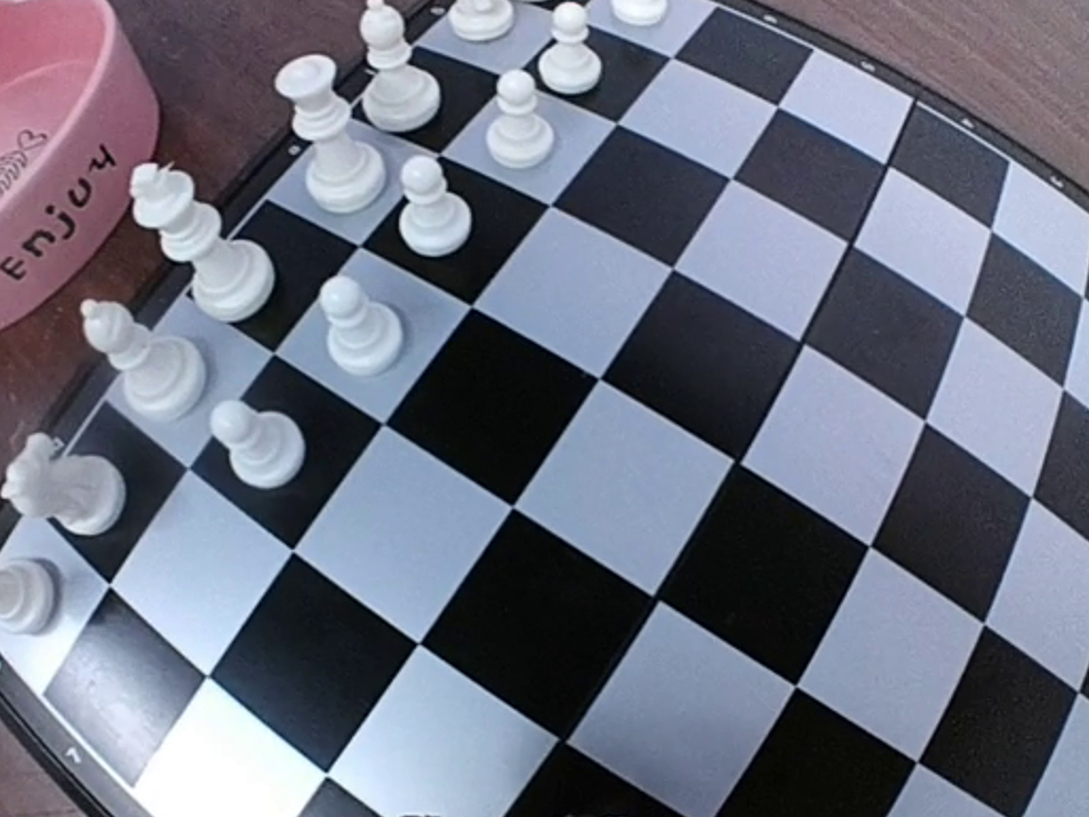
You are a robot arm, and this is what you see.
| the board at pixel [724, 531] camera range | 13.3 cm |
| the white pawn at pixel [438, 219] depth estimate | 14.9 cm |
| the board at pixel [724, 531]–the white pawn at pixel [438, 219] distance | 8.8 cm |
